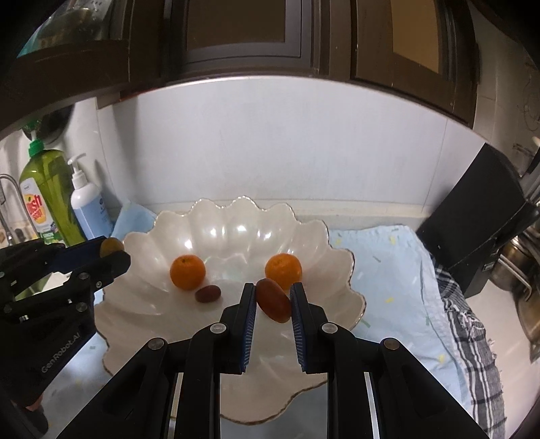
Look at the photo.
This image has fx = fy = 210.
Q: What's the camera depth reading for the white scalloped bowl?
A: 29.9 centimeters, roughly.
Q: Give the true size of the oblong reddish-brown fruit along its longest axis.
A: My estimate is 2.9 centimeters.
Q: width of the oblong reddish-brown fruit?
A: Somewhere near 1.6 centimeters.
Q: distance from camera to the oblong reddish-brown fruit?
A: About 10.9 centimeters from the camera.
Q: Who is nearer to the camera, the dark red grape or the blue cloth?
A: The dark red grape is nearer.
